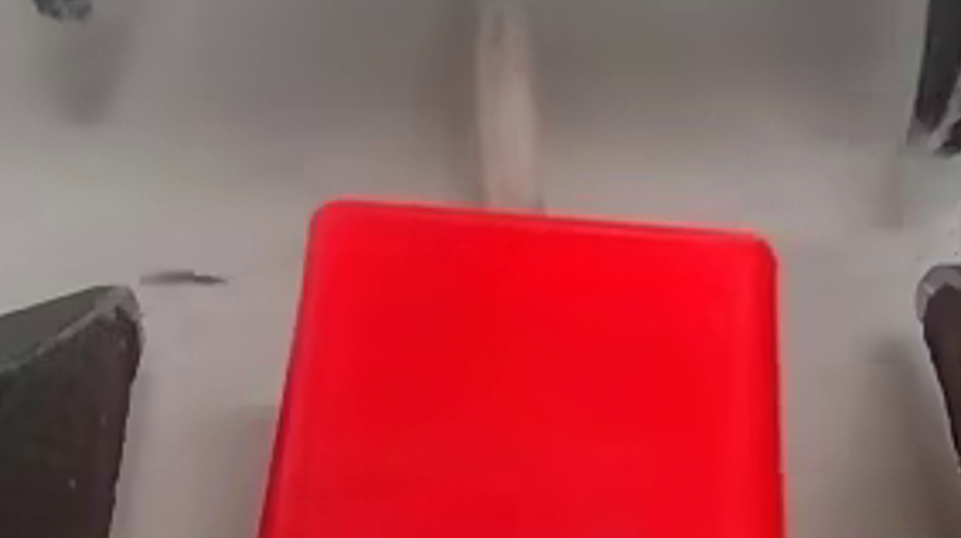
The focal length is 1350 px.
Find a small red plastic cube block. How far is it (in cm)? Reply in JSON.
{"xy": [523, 522], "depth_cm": 7.5}
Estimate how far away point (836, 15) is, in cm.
12.9
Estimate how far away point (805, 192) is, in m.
0.118
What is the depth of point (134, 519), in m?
0.100
